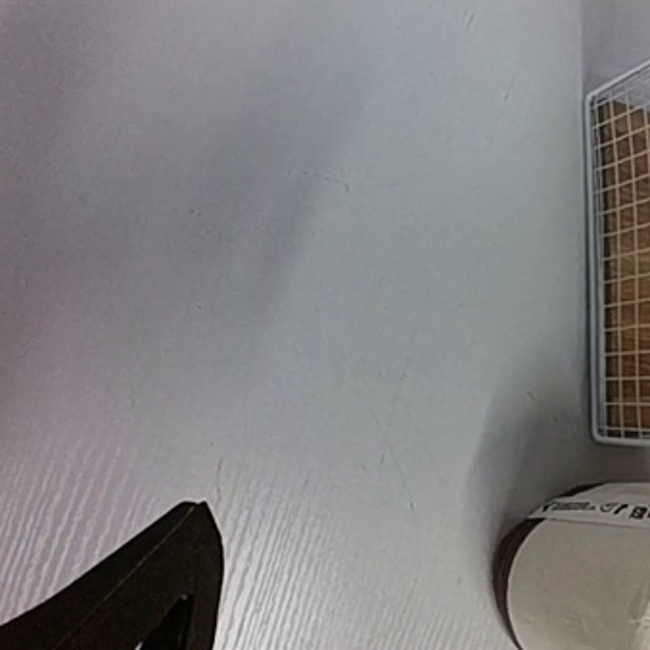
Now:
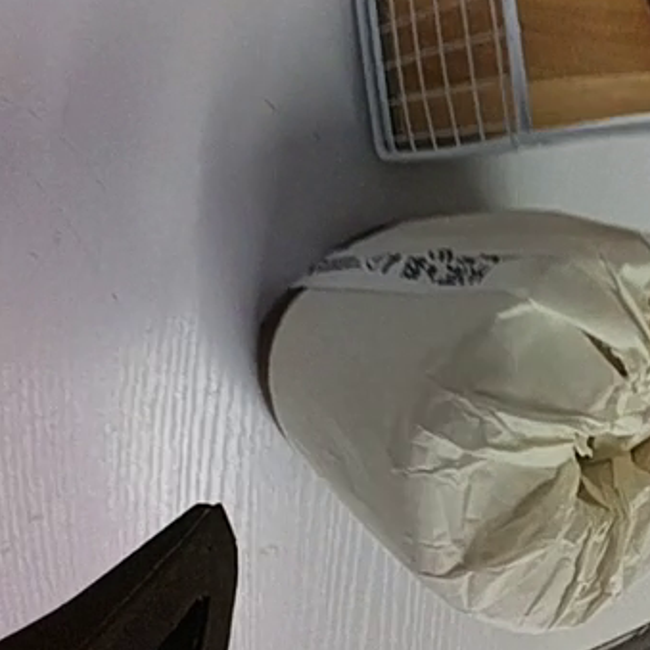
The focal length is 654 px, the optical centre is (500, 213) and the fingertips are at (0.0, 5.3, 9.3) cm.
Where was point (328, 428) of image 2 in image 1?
[568, 601]
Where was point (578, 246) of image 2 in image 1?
out of view
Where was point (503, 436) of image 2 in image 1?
out of view
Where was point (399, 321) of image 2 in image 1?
[629, 541]
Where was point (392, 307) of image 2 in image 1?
[622, 534]
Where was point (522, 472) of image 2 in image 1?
out of view
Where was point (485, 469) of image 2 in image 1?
out of view
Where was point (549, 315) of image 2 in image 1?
out of view
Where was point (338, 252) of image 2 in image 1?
[567, 498]
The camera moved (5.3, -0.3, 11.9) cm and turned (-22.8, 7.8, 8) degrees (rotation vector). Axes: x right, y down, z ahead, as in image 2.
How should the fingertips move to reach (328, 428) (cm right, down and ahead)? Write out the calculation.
Match in image 1: (568, 601)
Lens distortion: too large to triangulate
Estimated depth ≈ 16.0 cm
Right of the camera ≈ -4.5 cm
Down from the camera ≈ 5.6 cm
From the fingertips = (right, down, depth) - fingertips = (-4.5, 5.6, 16.0) - (0.0, 5.3, 9.3) = (-4.5, 0.3, 6.7) cm
Between the fingers? no
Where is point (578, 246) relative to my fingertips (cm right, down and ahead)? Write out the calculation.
Match in image 1: out of view, so can't triangulate
Estimated depth ≈ 15.8 cm
Right of the camera = (x - centre x) · depth / focal length = (578 - 500) · 15.8 / 654 = 1.9 cm
Down from the camera = (y - centre y) · depth / focal length = (246 - 213) · 15.8 / 654 = 0.8 cm
From the fingertips = (right, down, depth) - fingertips = (1.9, 0.8, 15.8) - (0.0, 5.3, 9.3) = (1.9, -4.5, 6.5) cm
Between the fingers? no
